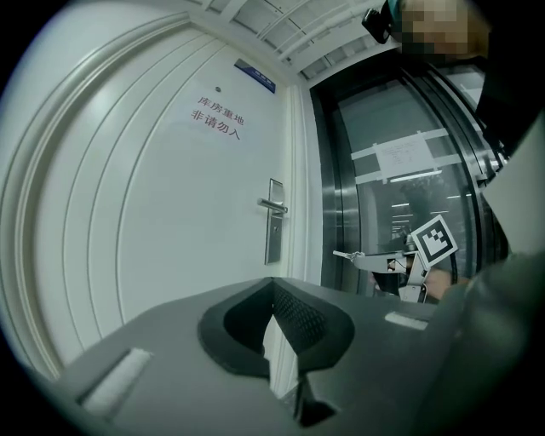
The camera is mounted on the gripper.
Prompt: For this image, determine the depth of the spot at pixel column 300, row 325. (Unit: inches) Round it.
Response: 3 inches or so.

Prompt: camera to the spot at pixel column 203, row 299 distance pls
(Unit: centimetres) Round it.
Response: Looks like 7 centimetres.

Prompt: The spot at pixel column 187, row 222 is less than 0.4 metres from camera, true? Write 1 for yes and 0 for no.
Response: 1

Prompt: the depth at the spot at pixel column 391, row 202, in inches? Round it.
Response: The depth is 21 inches.

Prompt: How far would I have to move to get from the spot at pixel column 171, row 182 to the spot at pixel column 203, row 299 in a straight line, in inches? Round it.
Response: Around 13 inches.

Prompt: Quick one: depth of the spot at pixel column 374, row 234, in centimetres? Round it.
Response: About 57 centimetres from the camera.

